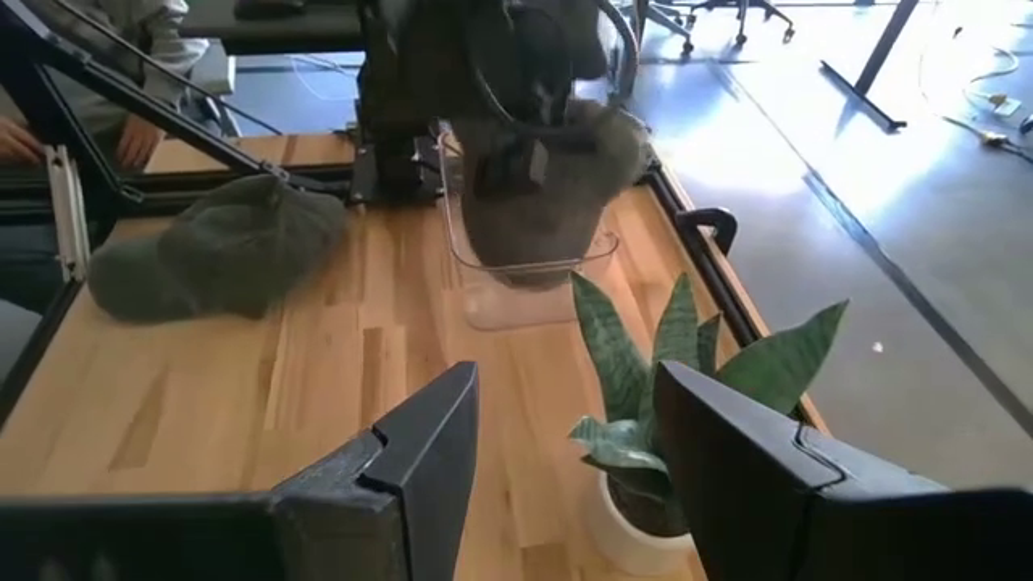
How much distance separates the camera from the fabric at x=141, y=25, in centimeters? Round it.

130 centimeters or so.

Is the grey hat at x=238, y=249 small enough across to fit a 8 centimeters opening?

no

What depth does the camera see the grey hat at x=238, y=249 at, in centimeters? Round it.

Approximately 56 centimeters.

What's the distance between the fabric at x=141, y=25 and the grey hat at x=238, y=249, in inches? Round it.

Around 46 inches.

